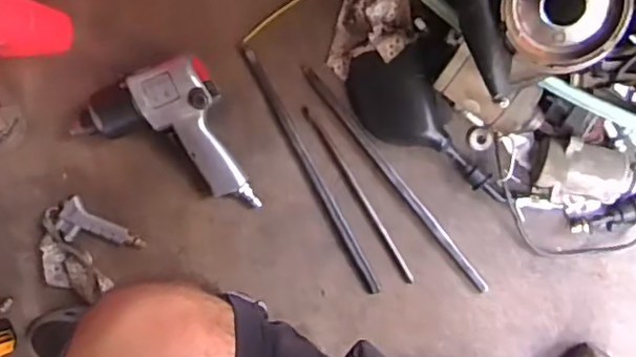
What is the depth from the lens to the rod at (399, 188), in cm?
78.1
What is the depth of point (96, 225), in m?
0.811
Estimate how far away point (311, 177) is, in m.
0.795
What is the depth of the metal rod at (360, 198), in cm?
79.0
